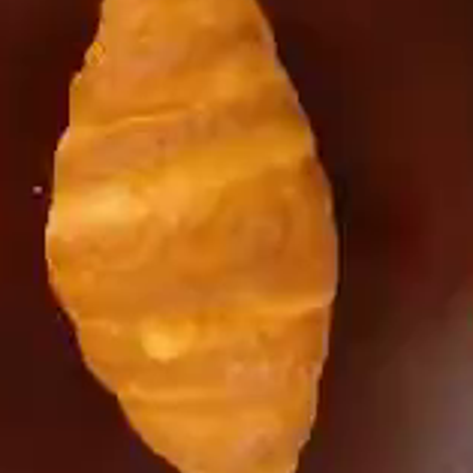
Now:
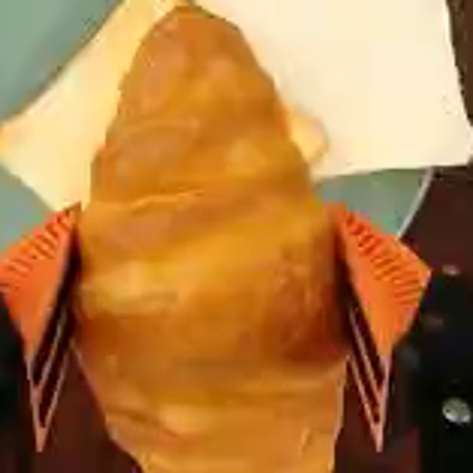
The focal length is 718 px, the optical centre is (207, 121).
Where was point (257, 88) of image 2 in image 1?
moved
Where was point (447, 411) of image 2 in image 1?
on the gripper
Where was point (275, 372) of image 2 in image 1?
moved
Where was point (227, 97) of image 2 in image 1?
moved
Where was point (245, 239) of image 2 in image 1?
moved
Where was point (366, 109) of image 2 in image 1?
out of view
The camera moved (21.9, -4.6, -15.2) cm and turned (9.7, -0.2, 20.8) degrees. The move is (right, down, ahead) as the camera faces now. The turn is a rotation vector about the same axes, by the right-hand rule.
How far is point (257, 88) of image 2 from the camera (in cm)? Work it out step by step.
Match in image 1: it moved, so can't triangulate
Depth ≈ 16.6 cm
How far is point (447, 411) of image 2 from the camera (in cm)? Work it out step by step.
Match in image 1: it moves with the camera, so can't triangulate
Depth ≈ 12.2 cm
